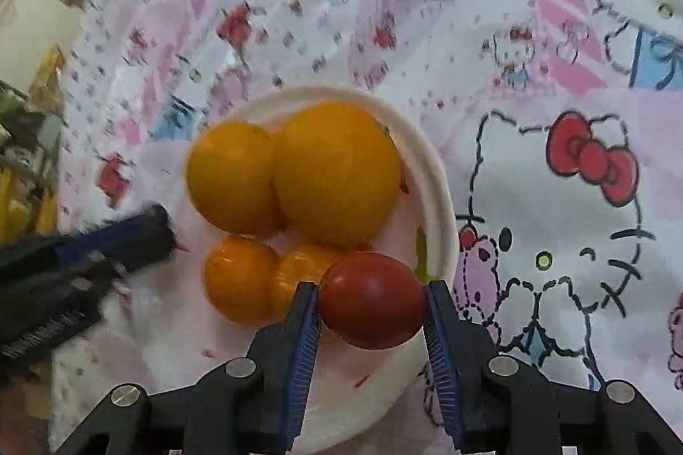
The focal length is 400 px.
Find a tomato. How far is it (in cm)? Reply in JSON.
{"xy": [371, 300], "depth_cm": 10.3}
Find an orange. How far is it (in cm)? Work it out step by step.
Position in the image: (336, 162)
Edge pixels: (327, 244), (346, 102)
Span in the image = sqrt((346 - 327)^2 + (244 - 102)^2) = 143 px
Real span ≈ 6.0 cm
Depth = focal length * real span / span in the image = 400 * 6.0 / 143 = 16.8 cm
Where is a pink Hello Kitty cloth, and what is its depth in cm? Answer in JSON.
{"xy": [627, 0], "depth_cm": 16.0}
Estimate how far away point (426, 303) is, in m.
0.108
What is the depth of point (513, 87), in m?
0.173
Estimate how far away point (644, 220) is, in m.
0.125
